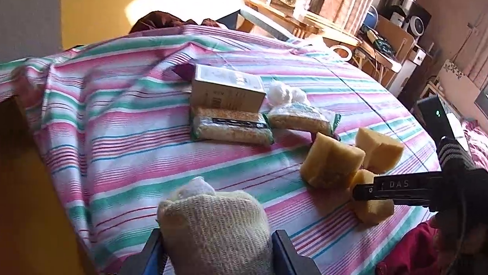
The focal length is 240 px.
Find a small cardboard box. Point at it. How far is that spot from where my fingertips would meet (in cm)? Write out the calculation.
Where the fingertips would meet: pixel (217, 233), depth ≈ 13.1 cm
Small cardboard box: pixel (216, 88), depth ≈ 29.9 cm
Ahead = object depth − fingertip depth = 29.9 − 13.1 = 16.8 cm
Right of the fingertips ≈ -0.2 cm
Down from the fingertips ≈ -14.1 cm
Distance = √(ahead² + right² + down²) = √(16.8² + (-0.2)² + (-14.1)²) = 21.9 cm
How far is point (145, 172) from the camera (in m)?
0.238
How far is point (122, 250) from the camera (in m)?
0.178
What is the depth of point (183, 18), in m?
0.845
